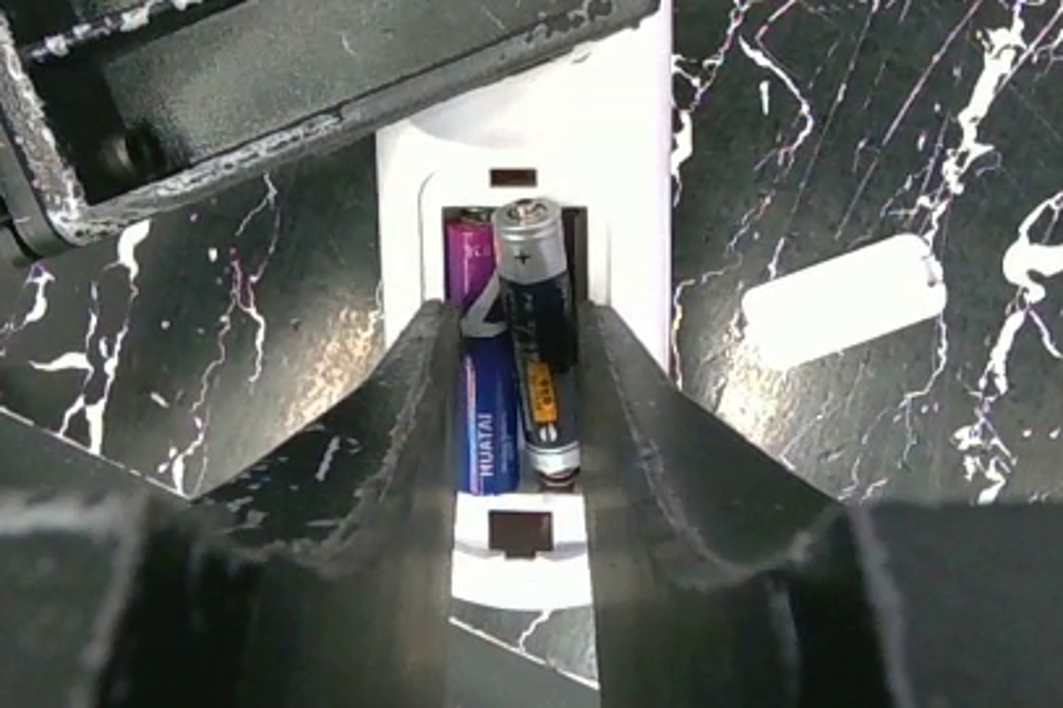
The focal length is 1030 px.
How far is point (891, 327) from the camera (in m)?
0.323
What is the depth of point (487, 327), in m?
0.150
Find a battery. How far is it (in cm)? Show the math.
Location: (487, 395)
Opposite edges: (474, 212), (490, 491)
Size in the image = √((490 - 474)² + (491 - 212)²) = 279 px
True size ≈ 4.2 cm
Distance = focal length × true size / size in the image = 1030 × 4.2 / 279 = 15.5 cm
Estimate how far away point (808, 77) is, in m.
0.337
